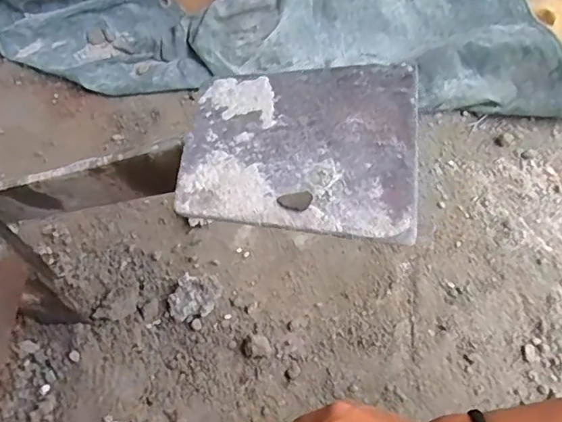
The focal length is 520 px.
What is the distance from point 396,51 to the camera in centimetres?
80.1

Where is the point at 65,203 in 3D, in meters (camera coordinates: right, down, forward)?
(-0.192, -0.006, 0.461)

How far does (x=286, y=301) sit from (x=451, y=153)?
0.31 m

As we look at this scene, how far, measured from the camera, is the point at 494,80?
726mm

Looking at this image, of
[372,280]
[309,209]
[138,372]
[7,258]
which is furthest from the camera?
[372,280]

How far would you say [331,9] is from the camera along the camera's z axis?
790 mm

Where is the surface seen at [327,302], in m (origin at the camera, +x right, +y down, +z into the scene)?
(0.057, 0.111, 0.628)

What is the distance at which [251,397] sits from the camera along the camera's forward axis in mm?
558

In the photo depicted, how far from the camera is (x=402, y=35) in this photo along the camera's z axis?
2.622ft

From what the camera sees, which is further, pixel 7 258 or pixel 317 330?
pixel 317 330

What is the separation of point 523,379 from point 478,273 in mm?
127

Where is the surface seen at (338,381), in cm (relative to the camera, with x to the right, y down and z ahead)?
(6.3, 18.7, 56.8)

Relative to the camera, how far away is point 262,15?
0.77 metres

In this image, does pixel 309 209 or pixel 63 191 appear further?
pixel 63 191

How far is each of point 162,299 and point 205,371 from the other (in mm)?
107

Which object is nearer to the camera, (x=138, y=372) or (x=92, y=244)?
(x=138, y=372)

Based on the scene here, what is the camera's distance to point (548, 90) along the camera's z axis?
2.270 feet

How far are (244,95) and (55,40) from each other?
23.36 inches

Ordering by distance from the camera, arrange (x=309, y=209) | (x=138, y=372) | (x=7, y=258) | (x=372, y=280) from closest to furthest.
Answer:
(x=309, y=209) < (x=7, y=258) < (x=138, y=372) < (x=372, y=280)

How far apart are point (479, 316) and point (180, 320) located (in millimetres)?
350

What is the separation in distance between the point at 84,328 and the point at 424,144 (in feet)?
1.65

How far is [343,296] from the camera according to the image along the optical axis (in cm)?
62.9

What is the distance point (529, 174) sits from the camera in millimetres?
695
